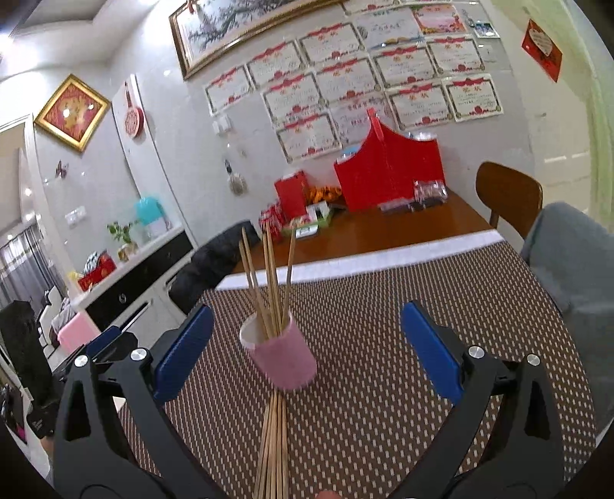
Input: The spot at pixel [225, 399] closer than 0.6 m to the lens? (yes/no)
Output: Yes.
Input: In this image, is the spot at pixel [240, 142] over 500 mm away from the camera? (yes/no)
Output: Yes.
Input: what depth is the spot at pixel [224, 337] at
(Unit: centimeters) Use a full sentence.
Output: Seen from the camera, the spot at pixel [224, 337] lies at a depth of 47.1 cm.
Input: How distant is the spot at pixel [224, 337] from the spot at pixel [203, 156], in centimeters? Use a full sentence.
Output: The direct distance between the spot at pixel [203, 156] and the spot at pixel [224, 337] works out to 106.0 cm.
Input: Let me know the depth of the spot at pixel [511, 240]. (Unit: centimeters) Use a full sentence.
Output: The depth of the spot at pixel [511, 240] is 87.9 cm.
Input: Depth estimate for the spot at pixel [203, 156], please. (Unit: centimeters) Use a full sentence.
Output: From where the picture was taken, the spot at pixel [203, 156] is about 118.4 cm away.
